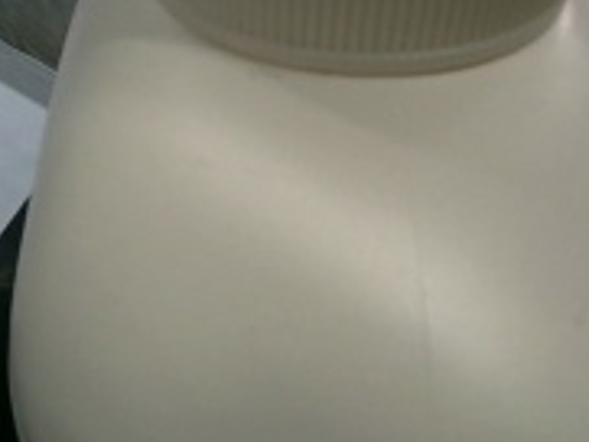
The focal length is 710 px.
I'm trying to figure out how much farther back the surface at [66, 24] is than the surface at [307, 115]. Any idea (inches)? No need to be exact. -> 9 inches
The surface at [4, 199] and the surface at [40, 394]: which of them is farther from the lens? -> the surface at [4, 199]
Give me the range from the camera to the surface at [40, 118]. Measure in inches. No need to be exact. -> 13 inches
What is the distance between the surface at [14, 56] and the cream bottle @ [366, 316], measured point to point (inches)? No need to be exact. -> 13 inches
